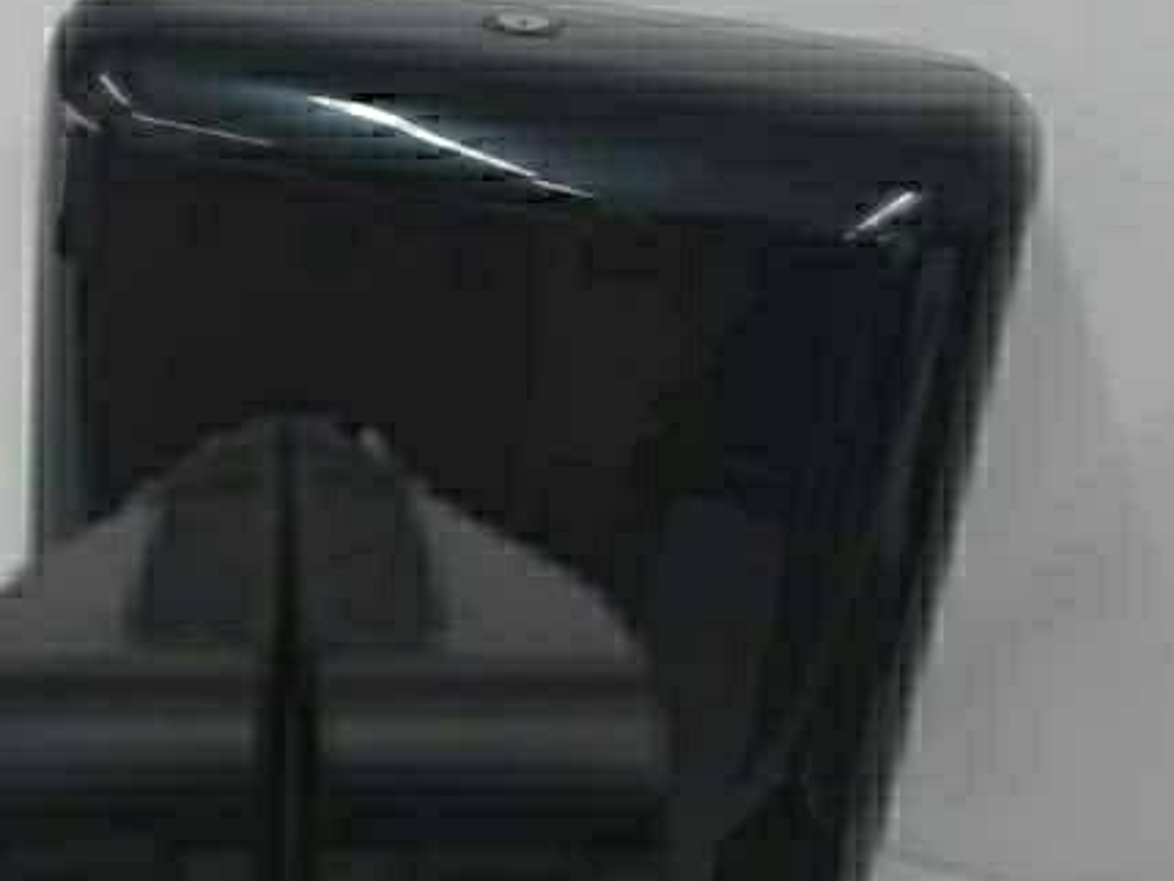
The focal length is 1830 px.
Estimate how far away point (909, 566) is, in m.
0.55
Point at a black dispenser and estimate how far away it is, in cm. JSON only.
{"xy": [530, 303], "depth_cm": 53.2}
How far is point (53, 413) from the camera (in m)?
0.60
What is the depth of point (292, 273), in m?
0.55
